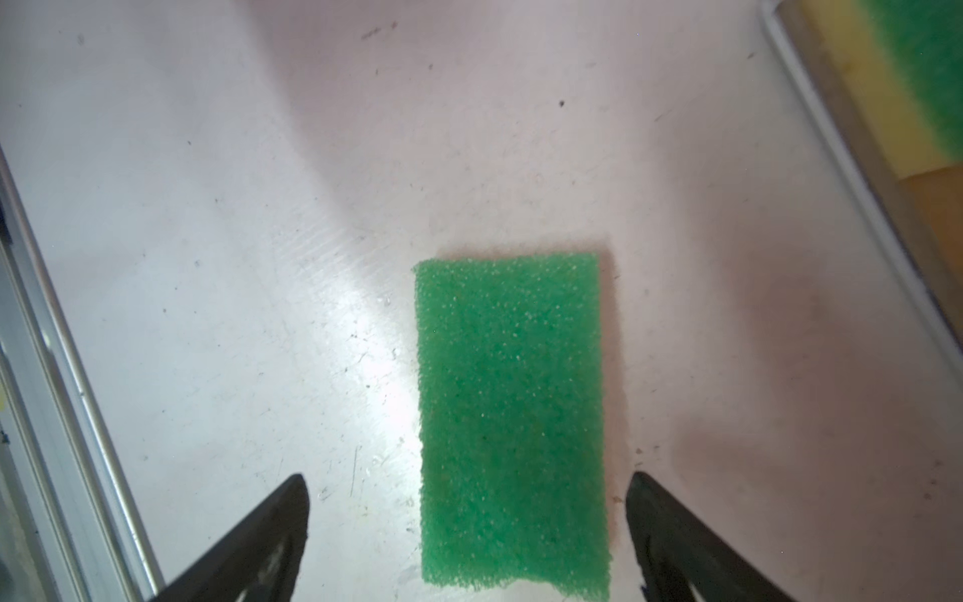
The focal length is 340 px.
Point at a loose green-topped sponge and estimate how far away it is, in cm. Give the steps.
Position in the image: (513, 417)
Edges: (420, 430), (603, 426)
Apparent size = √((603 − 420)² + (430 − 426)²) = 183 px
Real size ≈ 7.6 cm
Distance = focal length × real size / apparent size = 340 × 7.6 / 183 = 14.1 cm
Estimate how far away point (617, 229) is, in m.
0.14
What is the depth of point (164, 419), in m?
0.17
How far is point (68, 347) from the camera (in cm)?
18.3
